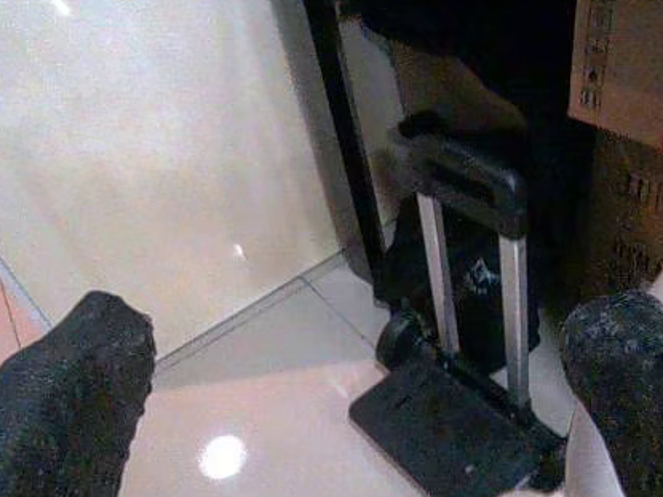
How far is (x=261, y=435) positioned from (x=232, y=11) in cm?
65.6

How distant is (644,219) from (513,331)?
0.201 metres

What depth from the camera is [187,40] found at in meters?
0.964

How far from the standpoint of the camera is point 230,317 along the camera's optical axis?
1.224 m

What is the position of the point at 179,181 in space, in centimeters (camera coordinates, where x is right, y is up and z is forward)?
(-25.0, 10.9, 105.5)

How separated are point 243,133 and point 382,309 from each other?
0.387m

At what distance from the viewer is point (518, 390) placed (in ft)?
2.662

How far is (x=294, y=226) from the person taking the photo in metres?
1.205

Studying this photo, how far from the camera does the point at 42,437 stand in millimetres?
65

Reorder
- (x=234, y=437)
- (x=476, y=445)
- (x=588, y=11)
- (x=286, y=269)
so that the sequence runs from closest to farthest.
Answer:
(x=588, y=11)
(x=476, y=445)
(x=234, y=437)
(x=286, y=269)

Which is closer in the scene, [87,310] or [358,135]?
[87,310]

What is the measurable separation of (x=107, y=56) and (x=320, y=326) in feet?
1.838

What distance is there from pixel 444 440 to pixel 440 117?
1.563 ft

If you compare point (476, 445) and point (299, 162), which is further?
point (299, 162)

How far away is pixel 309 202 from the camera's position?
1.198 m

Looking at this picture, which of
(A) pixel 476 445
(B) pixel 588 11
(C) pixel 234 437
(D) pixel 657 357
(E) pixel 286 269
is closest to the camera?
(D) pixel 657 357

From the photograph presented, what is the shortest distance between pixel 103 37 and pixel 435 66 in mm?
472

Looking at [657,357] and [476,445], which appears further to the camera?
[476,445]

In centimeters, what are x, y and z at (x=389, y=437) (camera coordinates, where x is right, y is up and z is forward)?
(8.1, -26.7, 89.5)

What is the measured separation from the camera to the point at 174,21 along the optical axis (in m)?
0.943

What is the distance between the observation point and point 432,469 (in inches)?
33.38

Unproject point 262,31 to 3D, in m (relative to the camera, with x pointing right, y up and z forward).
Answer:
(-0.108, 0.338, 1.012)

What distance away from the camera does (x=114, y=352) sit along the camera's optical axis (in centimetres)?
8.5
